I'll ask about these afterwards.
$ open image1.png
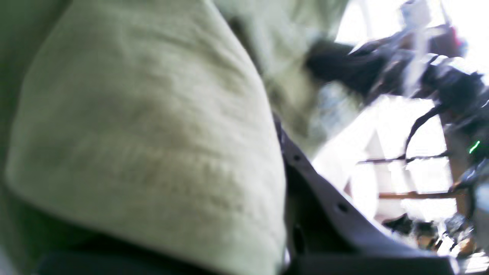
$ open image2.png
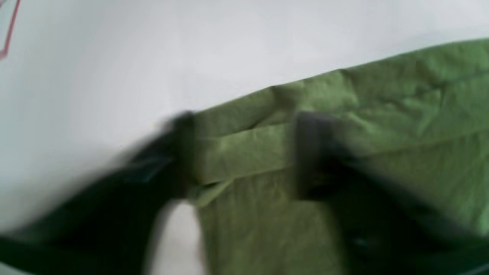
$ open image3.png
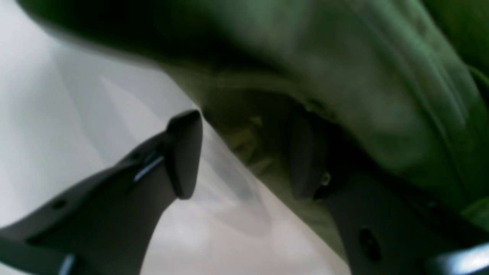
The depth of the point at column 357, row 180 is 7.2 cm.
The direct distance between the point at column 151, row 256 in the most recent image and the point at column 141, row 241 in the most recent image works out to 7.1 cm.
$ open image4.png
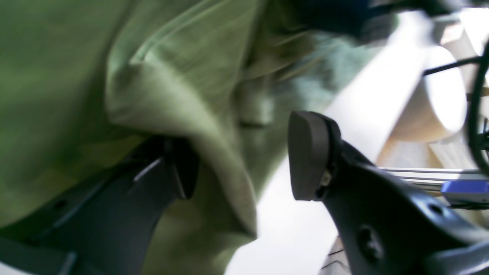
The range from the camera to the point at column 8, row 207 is 8.9 cm.
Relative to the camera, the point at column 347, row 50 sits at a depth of 17.3 cm.
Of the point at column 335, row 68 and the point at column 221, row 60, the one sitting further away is the point at column 335, row 68.
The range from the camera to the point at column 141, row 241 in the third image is 7.5 cm.
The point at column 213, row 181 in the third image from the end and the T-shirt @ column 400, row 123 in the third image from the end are 17.2 cm apart.
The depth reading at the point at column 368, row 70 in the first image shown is 24.7 cm.
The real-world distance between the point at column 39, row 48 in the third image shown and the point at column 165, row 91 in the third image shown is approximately 8.1 cm.
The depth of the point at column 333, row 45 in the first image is 27.0 cm.
